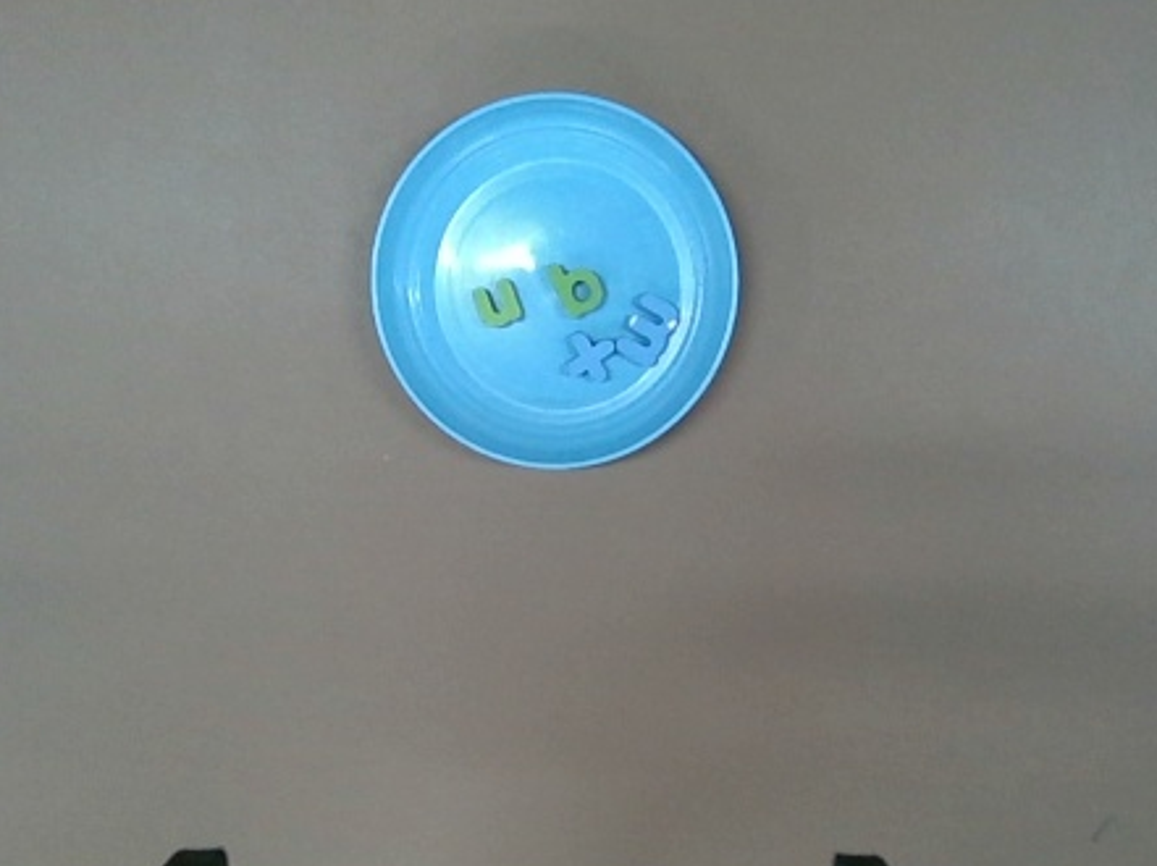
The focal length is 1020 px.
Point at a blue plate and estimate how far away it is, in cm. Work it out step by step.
Position in the image: (552, 279)
Edge pixels: (554, 95), (554, 468)
Size in pixels = 468 - 95 = 373 px
Real size ≈ 19.8 cm
Depth = focal length · real size / size in pixels = 1020 · 19.8 / 373 = 54.1 cm
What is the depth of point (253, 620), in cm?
62.0
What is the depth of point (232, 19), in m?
0.550
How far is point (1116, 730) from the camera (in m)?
0.619
